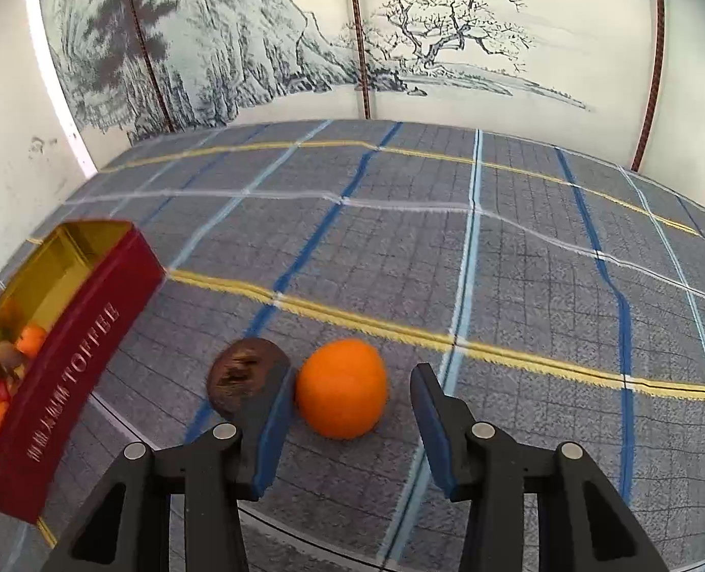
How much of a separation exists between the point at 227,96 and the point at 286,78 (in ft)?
0.473

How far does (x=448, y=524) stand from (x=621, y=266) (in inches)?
8.27

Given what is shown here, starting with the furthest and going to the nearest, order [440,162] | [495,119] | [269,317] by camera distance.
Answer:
[495,119] > [440,162] > [269,317]

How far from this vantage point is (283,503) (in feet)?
0.339

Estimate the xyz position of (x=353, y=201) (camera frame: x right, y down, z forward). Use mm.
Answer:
(0, -68, 243)

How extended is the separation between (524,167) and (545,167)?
30 mm

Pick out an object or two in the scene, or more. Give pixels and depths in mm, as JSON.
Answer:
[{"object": "checked bench", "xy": [507, 276], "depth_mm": 173}, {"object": "orange", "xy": [342, 388], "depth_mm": 107}, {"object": "dark brown fruit", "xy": [243, 378], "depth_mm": 121}]

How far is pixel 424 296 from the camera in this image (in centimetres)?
17.0

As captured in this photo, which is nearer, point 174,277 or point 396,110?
point 174,277

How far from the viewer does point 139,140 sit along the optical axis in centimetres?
65.5

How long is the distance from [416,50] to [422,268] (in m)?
0.421

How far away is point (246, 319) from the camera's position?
171 millimetres

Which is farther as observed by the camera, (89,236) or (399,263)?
(89,236)

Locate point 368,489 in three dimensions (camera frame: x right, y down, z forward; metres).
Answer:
(0.007, 0.082, 0.106)

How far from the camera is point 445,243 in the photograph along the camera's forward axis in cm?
19.8

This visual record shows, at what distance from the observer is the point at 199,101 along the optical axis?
21.47 inches

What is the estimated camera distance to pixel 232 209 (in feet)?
0.850

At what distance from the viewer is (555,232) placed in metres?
0.199
